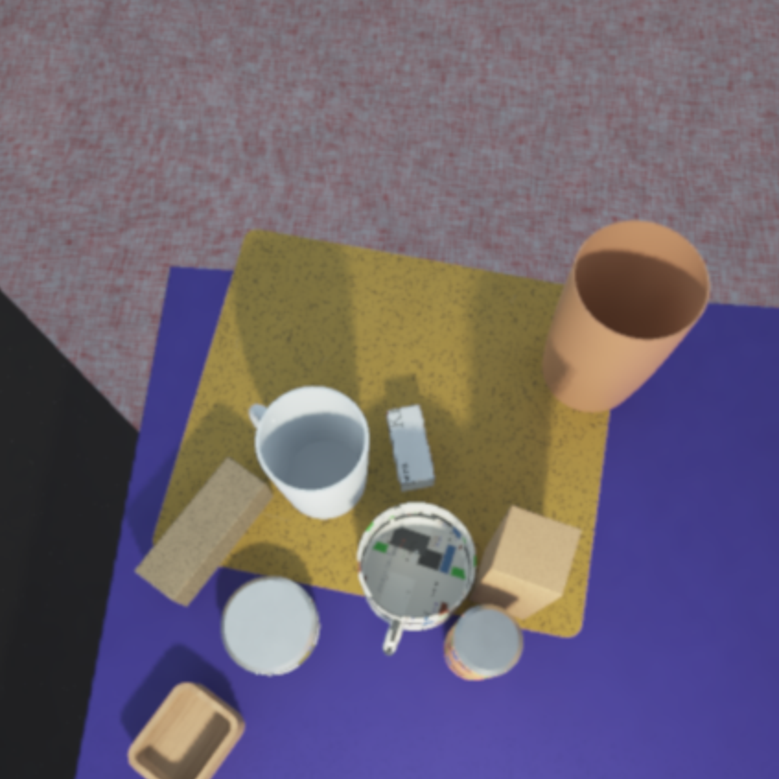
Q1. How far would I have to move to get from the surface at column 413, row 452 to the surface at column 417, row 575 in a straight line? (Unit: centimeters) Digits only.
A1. 11.7

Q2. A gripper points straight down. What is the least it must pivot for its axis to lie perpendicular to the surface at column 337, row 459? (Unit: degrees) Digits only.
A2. 0

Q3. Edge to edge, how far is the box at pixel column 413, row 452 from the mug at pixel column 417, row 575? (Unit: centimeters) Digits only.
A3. 3.4

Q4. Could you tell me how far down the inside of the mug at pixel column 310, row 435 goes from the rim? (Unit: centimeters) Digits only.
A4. 11.8

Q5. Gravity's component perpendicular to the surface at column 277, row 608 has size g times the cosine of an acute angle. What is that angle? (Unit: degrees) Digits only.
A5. 0

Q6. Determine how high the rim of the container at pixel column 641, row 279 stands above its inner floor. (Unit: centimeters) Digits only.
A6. 17.1

